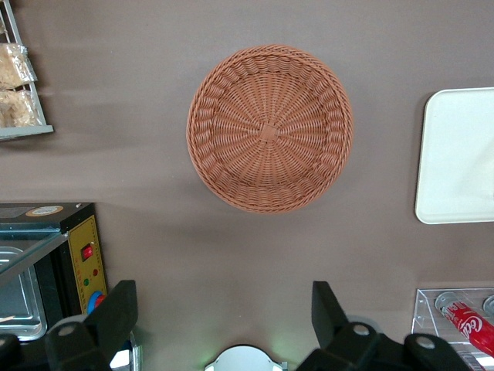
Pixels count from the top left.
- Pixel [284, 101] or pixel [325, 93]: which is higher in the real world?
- pixel [325, 93]
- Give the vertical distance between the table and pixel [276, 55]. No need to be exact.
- 0.05 m
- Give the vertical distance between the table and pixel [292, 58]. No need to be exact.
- 0.05 m
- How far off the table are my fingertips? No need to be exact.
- 0.45 m
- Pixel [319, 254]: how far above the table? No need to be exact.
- 0.00 m
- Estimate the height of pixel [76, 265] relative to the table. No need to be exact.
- 0.10 m
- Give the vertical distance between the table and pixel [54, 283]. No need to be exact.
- 0.13 m
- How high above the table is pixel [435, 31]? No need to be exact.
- 0.00 m
